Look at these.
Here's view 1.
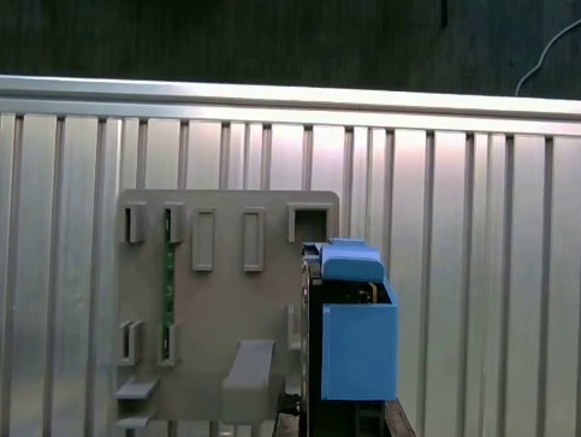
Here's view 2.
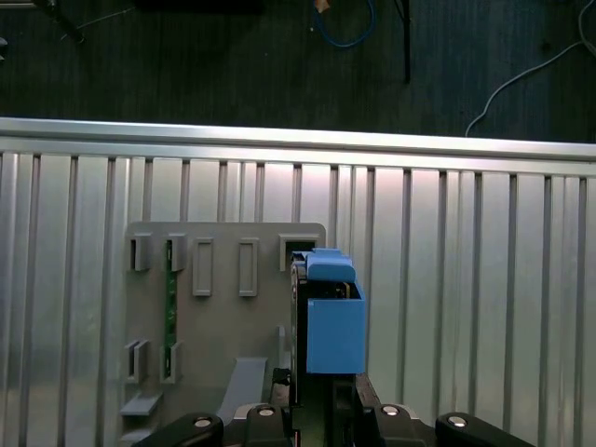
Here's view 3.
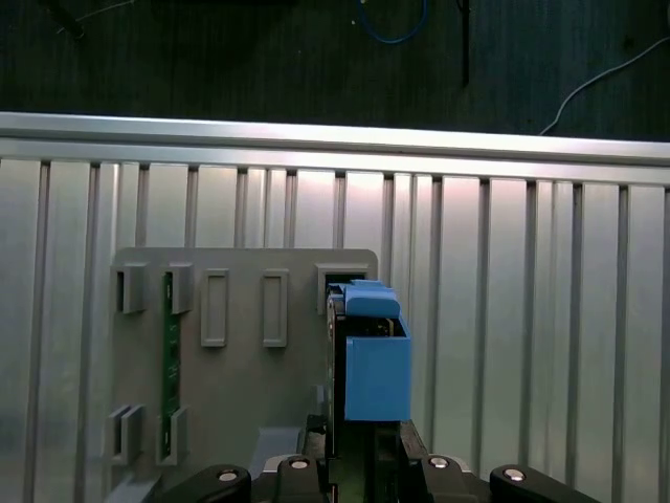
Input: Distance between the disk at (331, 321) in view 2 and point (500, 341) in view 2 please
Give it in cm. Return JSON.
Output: {"answer_cm": 36.1}
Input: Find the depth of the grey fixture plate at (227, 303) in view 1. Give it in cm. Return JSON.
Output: {"answer_cm": 44.7}
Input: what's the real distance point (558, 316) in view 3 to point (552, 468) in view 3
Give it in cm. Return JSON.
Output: {"answer_cm": 12.4}
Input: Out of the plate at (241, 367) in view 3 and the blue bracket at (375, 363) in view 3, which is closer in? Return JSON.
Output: {"answer": "blue bracket"}
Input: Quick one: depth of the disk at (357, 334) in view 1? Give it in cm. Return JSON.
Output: {"answer_cm": 11.7}
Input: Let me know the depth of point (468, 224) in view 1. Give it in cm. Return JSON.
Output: {"answer_cm": 45.7}
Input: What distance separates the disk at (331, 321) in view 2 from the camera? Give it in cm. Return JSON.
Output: {"answer_cm": 11.9}
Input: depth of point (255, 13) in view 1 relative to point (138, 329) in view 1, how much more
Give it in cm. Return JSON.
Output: {"answer_cm": 83.3}
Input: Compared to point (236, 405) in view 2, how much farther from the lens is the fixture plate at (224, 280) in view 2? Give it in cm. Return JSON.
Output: {"answer_cm": 11.4}
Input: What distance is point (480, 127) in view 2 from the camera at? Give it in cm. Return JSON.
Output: {"answer_cm": 123.6}
